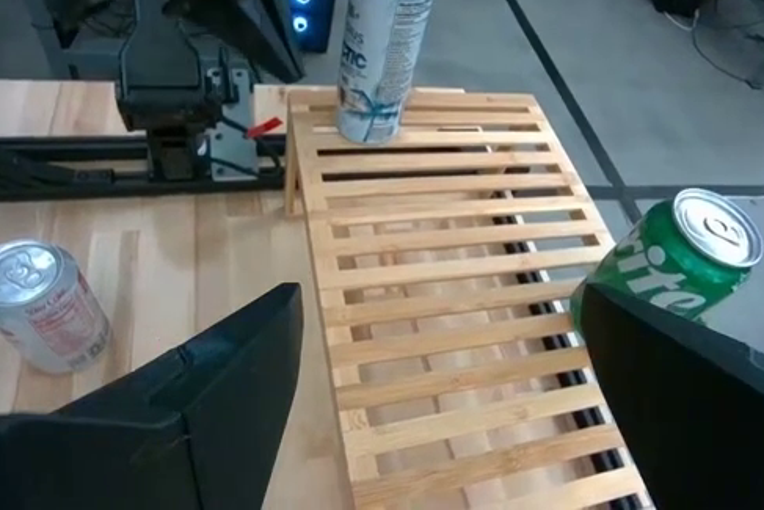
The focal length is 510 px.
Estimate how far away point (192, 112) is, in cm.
47.8
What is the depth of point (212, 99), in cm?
48.2
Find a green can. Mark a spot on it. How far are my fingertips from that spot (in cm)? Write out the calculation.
Where the fingertips would meet: at (458, 310), depth ≈ 10.9 cm
Green can: at (687, 253), depth ≈ 27.8 cm
Ahead = object depth - fingertip depth = 27.8 - 10.9 = 16.9 cm
Right of the fingertips ≈ 14.2 cm
Down from the fingertips ≈ -0.2 cm
Straight-line distance = √(ahead² + right² + down²) = √(16.9² + 14.2² + (-0.2)²) = 22.1 cm
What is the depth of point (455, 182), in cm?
43.3
